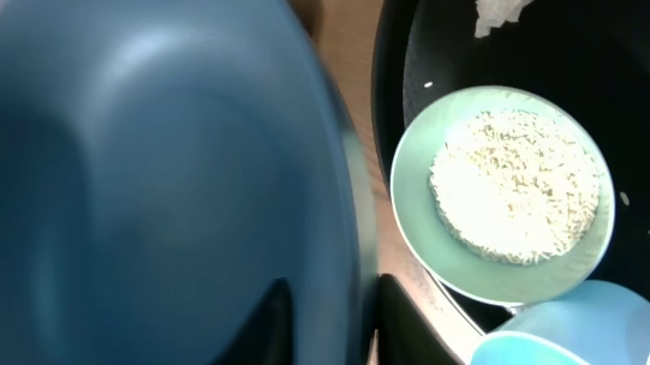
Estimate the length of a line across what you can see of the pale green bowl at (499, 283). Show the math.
True span ≈ 11.7 cm
Edges: (420, 114), (584, 277)
Span in pixels = √((584 - 420)² + (277 - 114)²) = 231 px
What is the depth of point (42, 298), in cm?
15.9
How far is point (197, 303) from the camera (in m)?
0.146
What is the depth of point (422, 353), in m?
0.064
